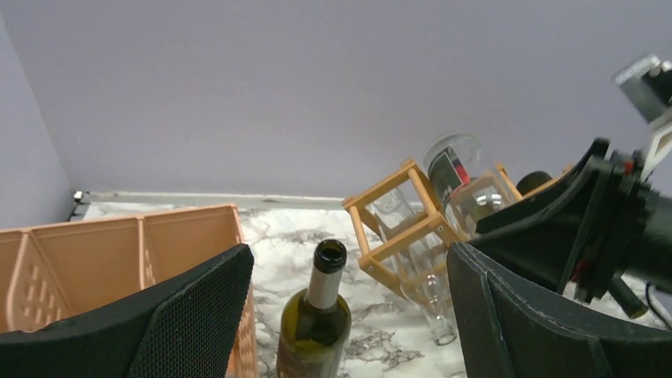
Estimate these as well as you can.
If this photo were rotated a quarter turn clockwise, which part would the organizer at (64, 268) end up in, top or bottom?

Top

Which side should I shove the organizer at (64, 268) from, left or right, so it slides out of the frame across the more distant side edge?

Left

